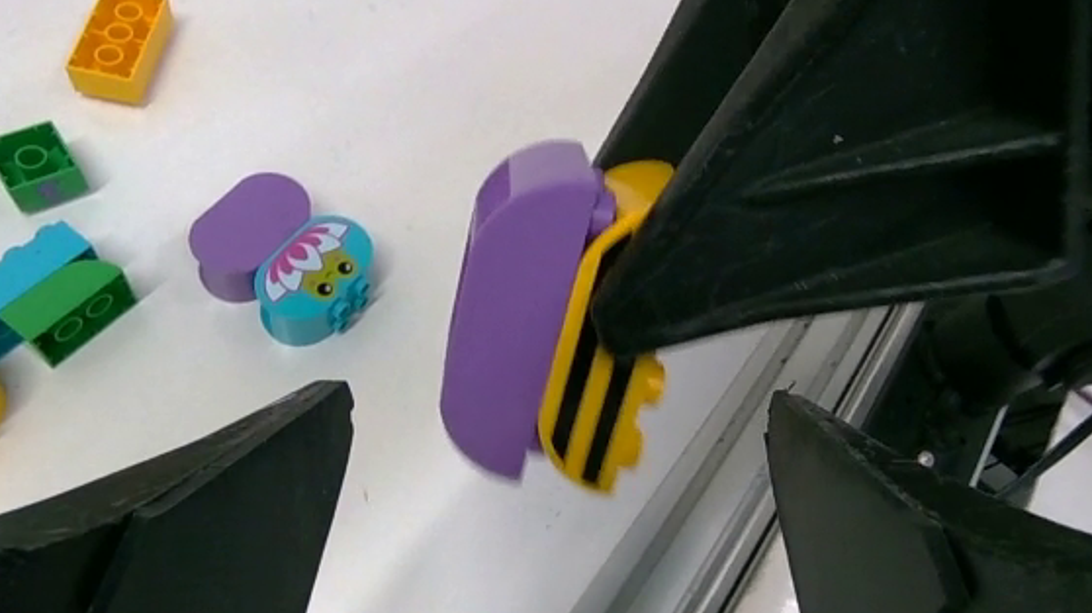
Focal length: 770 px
How much jaw opening does the purple lego @ (543,204) require?
=> about 2.0 cm
Check the length of the purple lego @ (543,204).
=> about 6.2 cm
What's the as-the-crow-flies distance from the purple lego @ (543,204) to the yellow lego @ (118,53)?
=> about 38.2 cm
What's the camera depth reading for the yellow lego @ (118,53)?
=> about 40.2 cm
